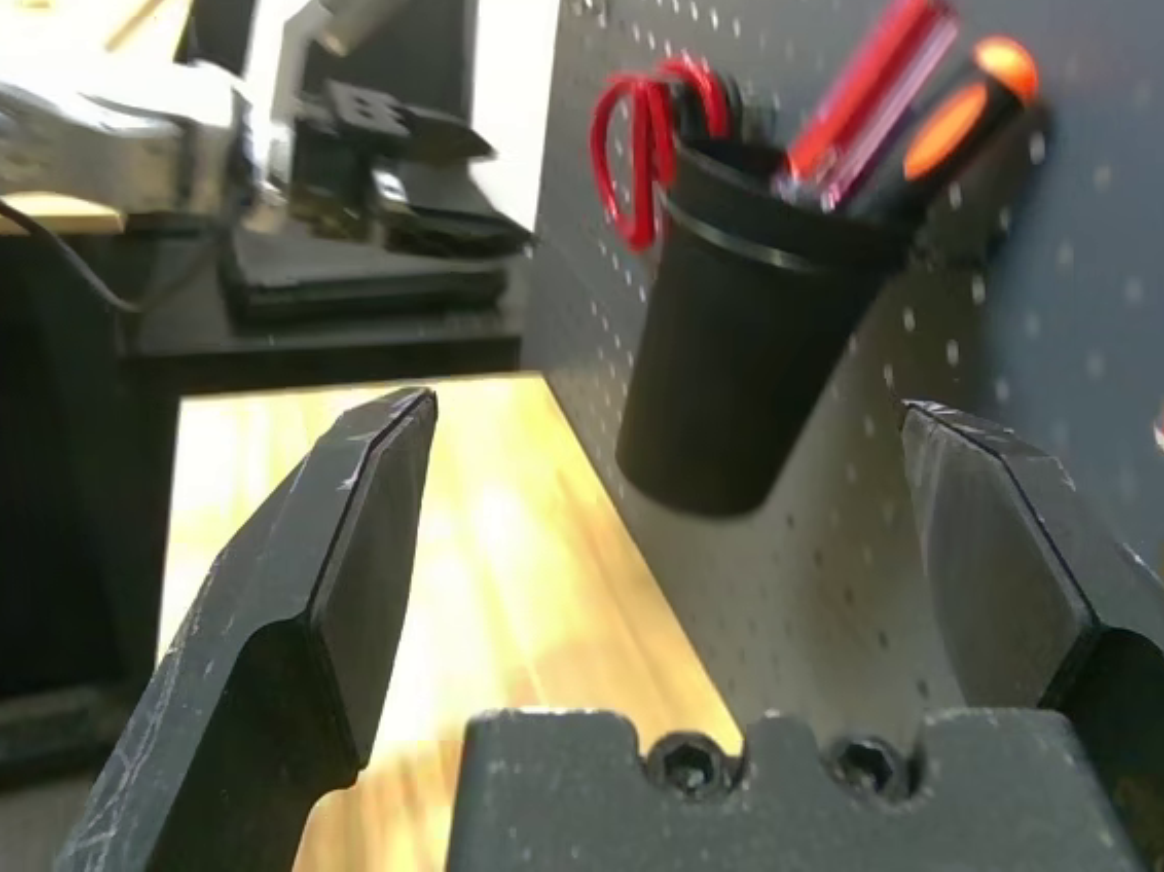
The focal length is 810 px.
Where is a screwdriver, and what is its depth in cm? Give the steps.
Position in the image: (988, 91)
Edge pixels: (920, 120), (968, 161)
Apparent size = √((968 − 920)² + (161 − 120)²) = 63 px
Physical size ≈ 1.9 cm
Distance from the camera = focal length × physical size / apparent size = 810 × 1.9 / 63 = 24.4 cm
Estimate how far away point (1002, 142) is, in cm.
26.6
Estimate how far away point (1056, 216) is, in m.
0.25
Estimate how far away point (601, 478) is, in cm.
61.8
